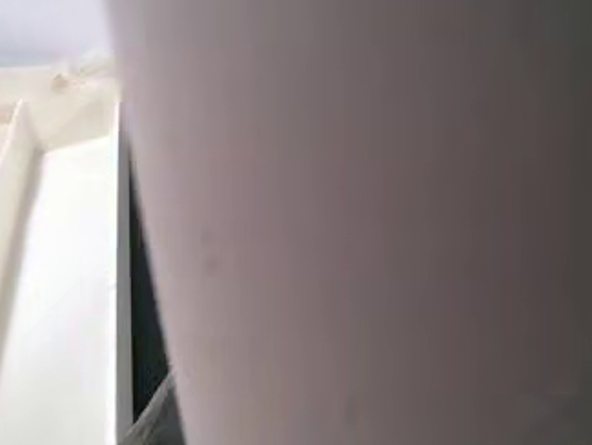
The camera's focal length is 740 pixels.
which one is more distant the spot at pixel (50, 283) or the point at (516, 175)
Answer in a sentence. Checking the spot at pixel (50, 283) against the point at (516, 175), the farther from the camera turns out to be the spot at pixel (50, 283).
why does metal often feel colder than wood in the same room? metal conducts heat away from your hand faster than wood does.
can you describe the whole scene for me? something smooth and out of focus fills most of the frame, shading from a pale pinkish grey to a darker tone on the right. on the left there's a bright white piece with raised edges, and a dark gap runs between the two.
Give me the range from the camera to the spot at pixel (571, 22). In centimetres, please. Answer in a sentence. From the lens, the spot at pixel (571, 22) is about 4.3 centimeters away.
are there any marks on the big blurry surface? it's mostly plain, with a few faint darker smudges.
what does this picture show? a blurry, plain greyish surface blocks most of the view, with part of a white panel or tray-like thing showing on the left.
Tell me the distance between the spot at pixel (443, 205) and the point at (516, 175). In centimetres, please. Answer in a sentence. The spot at pixel (443, 205) and the point at (516, 175) are 0.5 centimeters apart.
